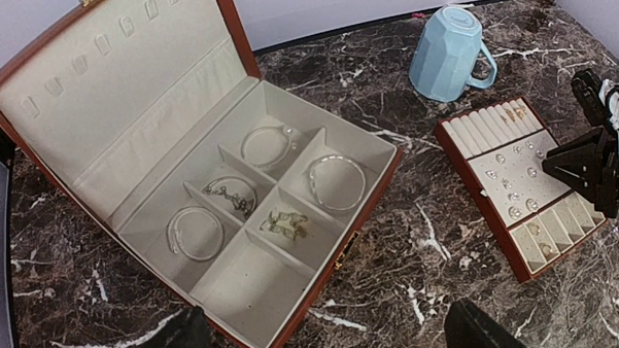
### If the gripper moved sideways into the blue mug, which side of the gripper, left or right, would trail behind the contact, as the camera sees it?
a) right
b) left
b

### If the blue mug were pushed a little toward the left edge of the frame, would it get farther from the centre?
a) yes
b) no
b

